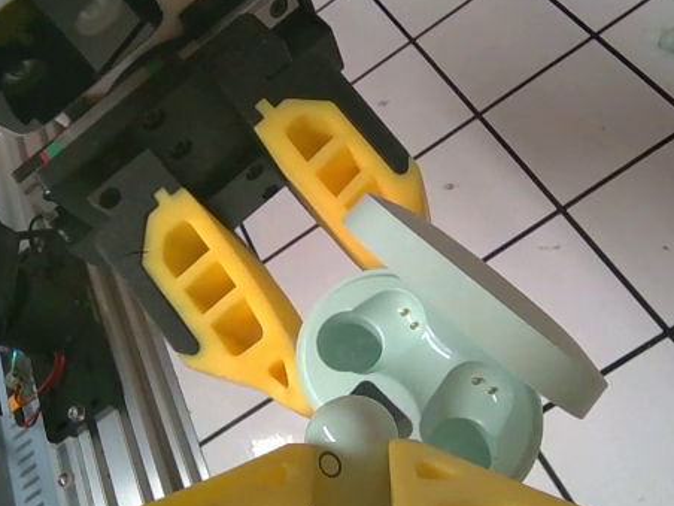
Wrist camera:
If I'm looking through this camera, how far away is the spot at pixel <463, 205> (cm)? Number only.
41.4

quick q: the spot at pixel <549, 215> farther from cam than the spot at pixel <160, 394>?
No.

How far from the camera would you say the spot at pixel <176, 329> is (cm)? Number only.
14.1

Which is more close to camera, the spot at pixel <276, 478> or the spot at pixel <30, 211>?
spot at pixel <276, 478>

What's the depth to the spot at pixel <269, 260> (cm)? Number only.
45.8

